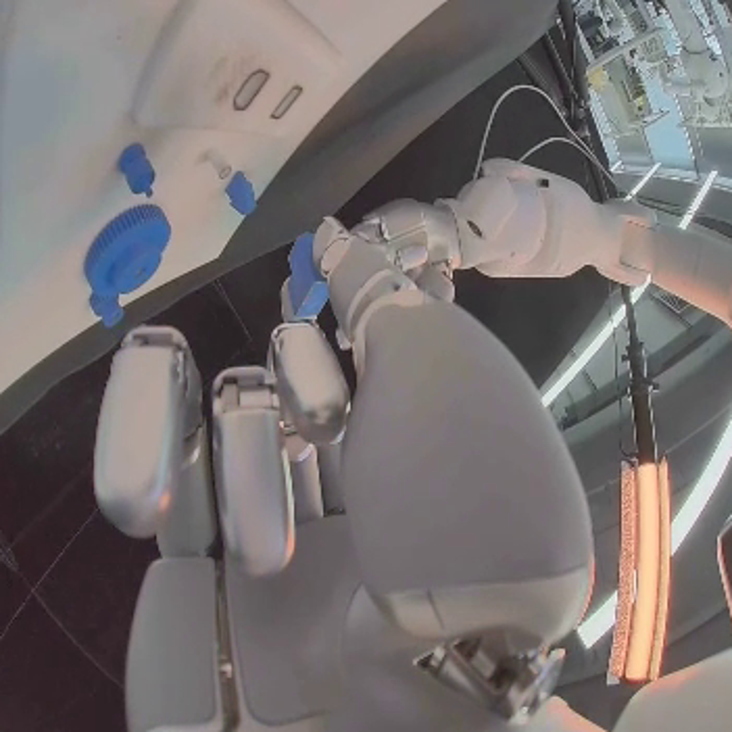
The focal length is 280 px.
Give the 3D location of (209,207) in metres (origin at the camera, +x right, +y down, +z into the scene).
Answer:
(-0.132, -0.105, 0.200)

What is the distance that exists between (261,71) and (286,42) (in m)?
0.018

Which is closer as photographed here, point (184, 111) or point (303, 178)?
point (184, 111)

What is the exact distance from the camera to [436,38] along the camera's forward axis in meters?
0.187

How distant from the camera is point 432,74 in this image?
0.262 metres

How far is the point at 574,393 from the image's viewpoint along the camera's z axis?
280.4 cm

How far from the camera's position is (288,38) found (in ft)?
0.327

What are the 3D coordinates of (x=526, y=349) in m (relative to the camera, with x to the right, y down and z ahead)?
(0.700, -0.052, 1.109)

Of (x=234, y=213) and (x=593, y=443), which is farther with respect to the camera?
(x=593, y=443)

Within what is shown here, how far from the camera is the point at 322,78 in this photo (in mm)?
146

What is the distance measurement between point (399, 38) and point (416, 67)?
0.085 meters

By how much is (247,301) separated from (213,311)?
0.116 m

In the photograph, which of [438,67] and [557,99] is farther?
[557,99]

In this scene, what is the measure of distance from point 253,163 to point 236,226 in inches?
4.00

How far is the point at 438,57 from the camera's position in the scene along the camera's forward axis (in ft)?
0.746

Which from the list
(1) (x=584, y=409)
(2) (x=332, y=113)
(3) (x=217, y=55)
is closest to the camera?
(3) (x=217, y=55)

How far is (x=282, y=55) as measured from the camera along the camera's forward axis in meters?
0.106

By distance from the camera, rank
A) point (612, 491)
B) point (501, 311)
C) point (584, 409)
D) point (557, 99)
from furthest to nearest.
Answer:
point (584, 409), point (612, 491), point (501, 311), point (557, 99)

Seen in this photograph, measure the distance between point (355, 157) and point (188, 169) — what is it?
0.311m

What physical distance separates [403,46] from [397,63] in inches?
0.91

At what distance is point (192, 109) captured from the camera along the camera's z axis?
0.095 m

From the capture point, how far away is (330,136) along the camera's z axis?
26.0 centimetres

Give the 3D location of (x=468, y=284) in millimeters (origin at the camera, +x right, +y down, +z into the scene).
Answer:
(378, -238, 980)
